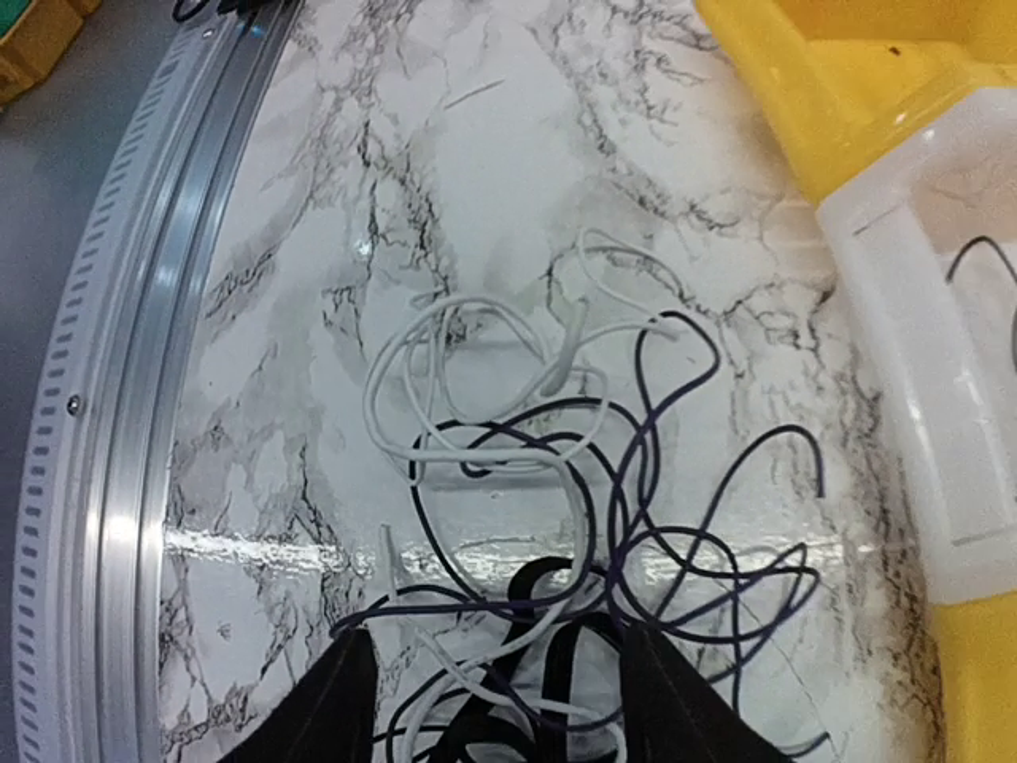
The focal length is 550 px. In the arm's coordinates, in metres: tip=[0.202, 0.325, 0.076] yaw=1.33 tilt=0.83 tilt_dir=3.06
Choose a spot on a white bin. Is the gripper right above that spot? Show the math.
White bin: pixel (938, 366)
Spot straight below the gripper: (534, 628)
Offset right in the image ≈ 0.113 m
Offset up in the image ≈ 0.056 m
Image right, in the arm's axes = (cos(yaw), sin(yaw)) = (cos(1.33), sin(1.33)) = (0.238, 0.971)
Image up, in the arm's axes = (-sin(yaw), cos(yaw)) = (-0.971, 0.238)
Move = offset right * image right + offset up * image up = 0.113 * (0.238, 0.971) + 0.056 * (-0.971, 0.238) = (-0.027, 0.123) m
New position = tip + move = (0.202, 0.325) + (-0.027, 0.123) = (0.175, 0.448) m
Distance to move = sqrt((-0.027)^2 + 0.123^2) = 0.126 m
Lined up (within 0.02 m)? 0.126 >= 0.02, so no
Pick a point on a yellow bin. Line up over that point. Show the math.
Yellow bin: pixel (827, 78)
Spot straight below the gripper: (534, 628)
Offset right in the image ≈ 0.110 m
Offset up in the image ≈ 0.154 m
Image right, in the arm's axes = (cos(yaw), sin(yaw)) = (cos(1.33), sin(1.33)) = (0.238, 0.971)
Image up, in the arm's axes = (-sin(yaw), cos(yaw)) = (-0.971, 0.238)
Move = offset right * image right + offset up * image up = 0.110 * (0.238, 0.971) + 0.154 * (-0.971, 0.238) = (-0.123, 0.143) m
New position = tip + move = (0.202, 0.325) + (-0.123, 0.143) = (0.079, 0.468) m
Distance to move = sqrt((-0.123)^2 + 0.143^2) = 0.189 m
Already lined up (within 0.02 m)? 0.189 >= 0.02, so no
